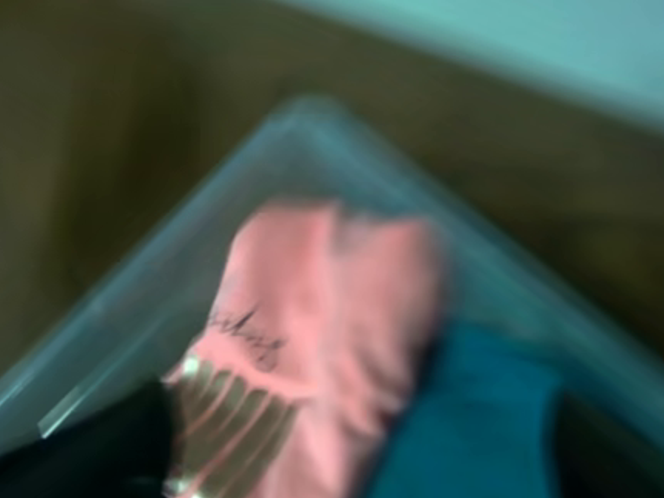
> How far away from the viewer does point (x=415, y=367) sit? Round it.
approx. 22 centimeters
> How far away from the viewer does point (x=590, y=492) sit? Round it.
approx. 8 centimeters
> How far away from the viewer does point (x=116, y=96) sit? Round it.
approx. 55 centimeters
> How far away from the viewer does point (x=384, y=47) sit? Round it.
approx. 44 centimeters
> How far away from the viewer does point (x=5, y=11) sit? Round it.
approx. 71 centimeters
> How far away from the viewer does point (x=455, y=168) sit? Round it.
approx. 38 centimeters
